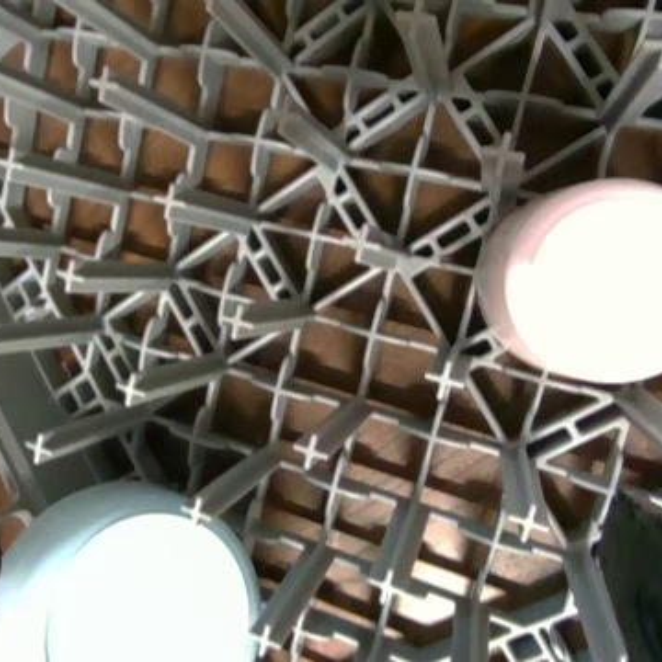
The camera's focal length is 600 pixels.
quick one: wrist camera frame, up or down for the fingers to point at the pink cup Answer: Up.
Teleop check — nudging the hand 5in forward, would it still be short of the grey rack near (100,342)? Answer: Yep.
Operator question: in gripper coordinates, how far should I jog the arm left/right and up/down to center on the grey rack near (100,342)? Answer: Left: 4.4in, down: 2.8in.
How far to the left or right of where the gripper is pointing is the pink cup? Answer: Right: 3.3in.
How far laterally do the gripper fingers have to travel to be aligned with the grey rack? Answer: Left: 4.4in.
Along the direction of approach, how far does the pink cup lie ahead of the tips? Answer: 3.4in.
